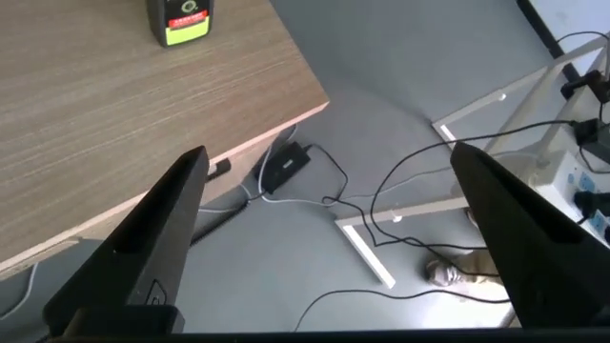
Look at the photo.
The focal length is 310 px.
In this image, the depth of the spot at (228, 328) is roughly 37 inches.
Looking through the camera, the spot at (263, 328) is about 38 inches away.
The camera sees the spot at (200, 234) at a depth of 38 inches.
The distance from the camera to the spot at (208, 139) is 12 inches.
